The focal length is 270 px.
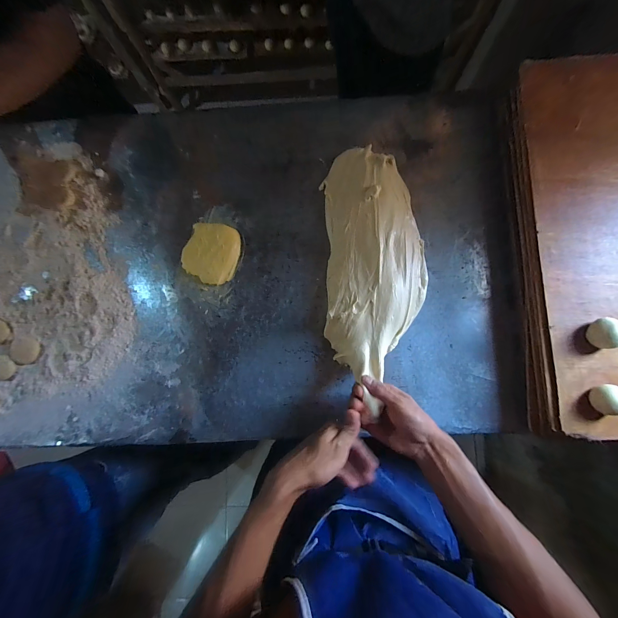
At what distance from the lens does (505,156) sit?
48.5 cm

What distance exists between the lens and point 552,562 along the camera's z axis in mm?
297

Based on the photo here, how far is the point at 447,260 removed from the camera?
0.478 metres

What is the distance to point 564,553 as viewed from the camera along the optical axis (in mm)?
921

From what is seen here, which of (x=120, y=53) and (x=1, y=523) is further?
(x=120, y=53)

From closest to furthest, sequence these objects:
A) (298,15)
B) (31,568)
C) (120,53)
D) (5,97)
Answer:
(31,568) < (5,97) < (298,15) < (120,53)

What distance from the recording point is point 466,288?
468mm

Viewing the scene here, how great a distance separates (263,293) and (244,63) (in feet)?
4.886

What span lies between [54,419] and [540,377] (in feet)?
2.698

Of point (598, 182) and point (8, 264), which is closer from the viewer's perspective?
point (598, 182)

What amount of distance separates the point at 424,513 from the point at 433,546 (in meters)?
0.052

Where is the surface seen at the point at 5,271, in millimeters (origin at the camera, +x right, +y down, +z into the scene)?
(-600, -74, 531)

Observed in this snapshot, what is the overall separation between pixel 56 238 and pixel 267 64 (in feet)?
4.565

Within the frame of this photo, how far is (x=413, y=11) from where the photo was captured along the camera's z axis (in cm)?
61.3

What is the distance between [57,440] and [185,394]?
246 millimetres

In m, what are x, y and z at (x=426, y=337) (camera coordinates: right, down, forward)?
(0.203, 0.050, 0.464)

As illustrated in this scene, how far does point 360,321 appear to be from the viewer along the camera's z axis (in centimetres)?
43.2

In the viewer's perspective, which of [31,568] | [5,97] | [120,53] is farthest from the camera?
[120,53]

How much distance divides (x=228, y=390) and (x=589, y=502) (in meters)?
1.125

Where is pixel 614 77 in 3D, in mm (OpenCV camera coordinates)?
(526, -399, 461)

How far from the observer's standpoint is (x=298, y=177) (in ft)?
1.684

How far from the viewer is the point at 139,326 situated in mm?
491
